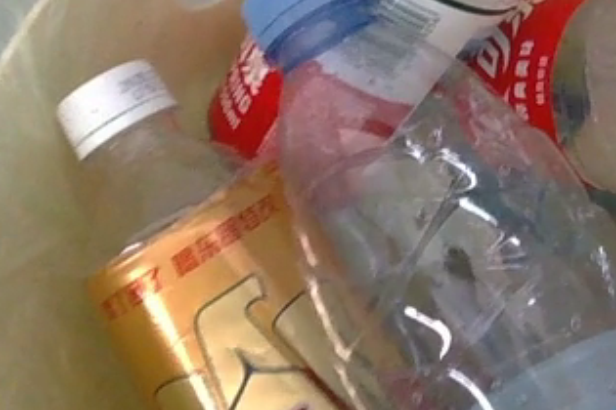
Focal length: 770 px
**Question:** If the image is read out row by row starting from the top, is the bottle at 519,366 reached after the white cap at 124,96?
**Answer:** yes

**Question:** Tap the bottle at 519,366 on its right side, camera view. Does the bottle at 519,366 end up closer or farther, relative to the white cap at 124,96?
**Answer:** closer

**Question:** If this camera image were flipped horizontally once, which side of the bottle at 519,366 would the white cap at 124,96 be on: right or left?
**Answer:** right

